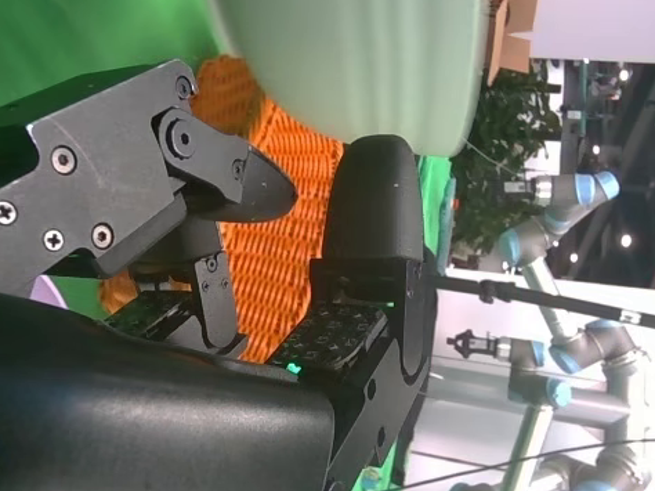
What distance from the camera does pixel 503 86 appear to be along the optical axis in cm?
412.6

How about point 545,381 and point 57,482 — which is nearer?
point 57,482

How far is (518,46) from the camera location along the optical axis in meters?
2.334

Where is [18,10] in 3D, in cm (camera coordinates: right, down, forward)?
(-14.4, -11.0, 25.9)

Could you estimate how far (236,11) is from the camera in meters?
0.212

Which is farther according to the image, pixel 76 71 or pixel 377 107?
pixel 76 71

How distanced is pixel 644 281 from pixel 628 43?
10.413ft

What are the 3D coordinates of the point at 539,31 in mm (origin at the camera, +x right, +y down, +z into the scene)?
(989, -996, 2515)

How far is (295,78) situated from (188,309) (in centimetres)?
10.5

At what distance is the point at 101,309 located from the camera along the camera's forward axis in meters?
0.324

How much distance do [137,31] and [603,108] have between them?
5.472m

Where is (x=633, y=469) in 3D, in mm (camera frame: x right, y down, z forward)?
(848, 619, 1419)

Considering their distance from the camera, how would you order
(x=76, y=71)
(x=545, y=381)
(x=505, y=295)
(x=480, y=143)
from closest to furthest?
(x=76, y=71) → (x=505, y=295) → (x=545, y=381) → (x=480, y=143)

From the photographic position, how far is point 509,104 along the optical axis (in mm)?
4106

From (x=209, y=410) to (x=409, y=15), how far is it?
0.159 metres

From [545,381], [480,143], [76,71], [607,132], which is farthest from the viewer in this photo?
[607,132]

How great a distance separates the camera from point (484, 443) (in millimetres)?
1724

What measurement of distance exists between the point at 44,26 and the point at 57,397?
0.268m

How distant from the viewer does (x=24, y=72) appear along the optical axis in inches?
10.41

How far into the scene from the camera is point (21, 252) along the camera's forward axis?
0.302 feet

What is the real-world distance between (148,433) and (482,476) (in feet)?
6.035

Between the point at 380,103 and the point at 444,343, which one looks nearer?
the point at 380,103

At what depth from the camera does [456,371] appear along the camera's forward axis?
165.3 cm
